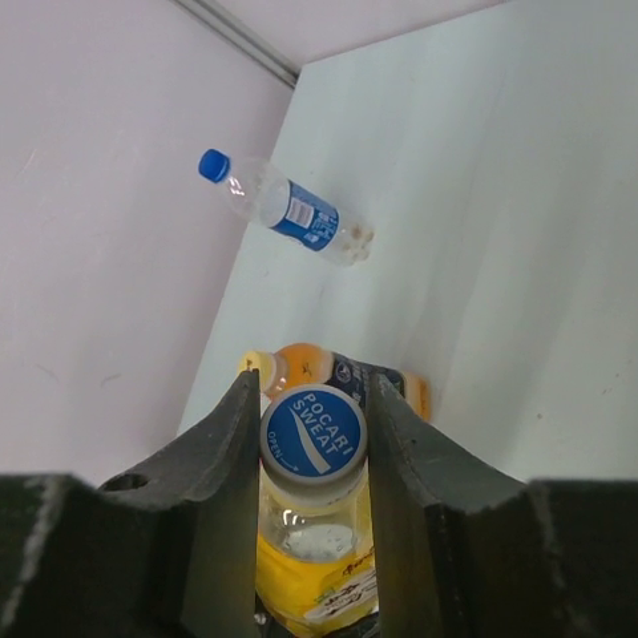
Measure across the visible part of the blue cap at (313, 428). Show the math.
Actual span ≈ 2.5 cm
Endpoints: (313, 384), (313, 487)
Span in pixels = 487 - 384 = 103 px
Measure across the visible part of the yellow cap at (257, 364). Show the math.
Actual span ≈ 3.1 cm
Endpoints: (244, 354), (274, 378)
Span in pixels = √((274 - 244)² + (378 - 354)²) = 38 px
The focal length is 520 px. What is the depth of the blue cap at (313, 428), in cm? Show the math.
Depth = focal length · actual span / span in pixels = 520 · 2.5 / 103 = 12.6 cm
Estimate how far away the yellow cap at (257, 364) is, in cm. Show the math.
Depth = focal length · actual span / span in pixels = 520 · 3.1 / 38 = 42.4 cm
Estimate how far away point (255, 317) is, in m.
0.806
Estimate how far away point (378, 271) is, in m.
0.644
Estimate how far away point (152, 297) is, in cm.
87.4
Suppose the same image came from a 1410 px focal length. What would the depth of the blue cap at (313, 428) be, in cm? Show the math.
Depth = focal length · actual span / span in pixels = 1410 · 2.5 / 103 = 34.2 cm
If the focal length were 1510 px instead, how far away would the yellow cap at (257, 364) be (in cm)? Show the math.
Depth = focal length · actual span / span in pixels = 1510 · 3.1 / 38 = 123.2 cm
